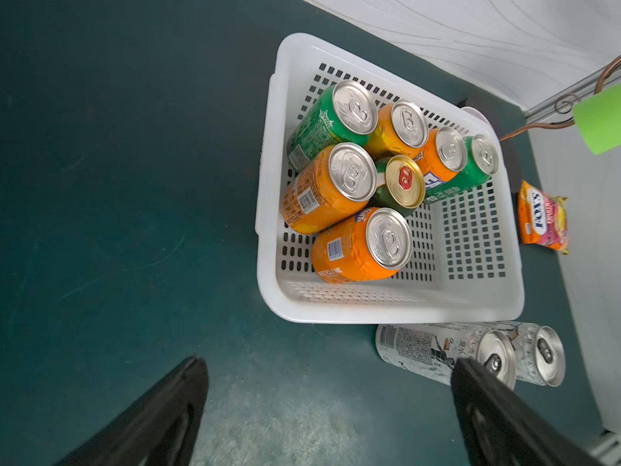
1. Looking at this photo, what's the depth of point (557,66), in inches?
21.2 in
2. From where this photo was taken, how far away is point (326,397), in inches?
12.0 in
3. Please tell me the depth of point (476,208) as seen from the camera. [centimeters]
36.4 cm
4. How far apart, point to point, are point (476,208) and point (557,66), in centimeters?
48.4 cm
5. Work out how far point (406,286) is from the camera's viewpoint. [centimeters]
37.2 cm
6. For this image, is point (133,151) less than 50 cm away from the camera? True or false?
True
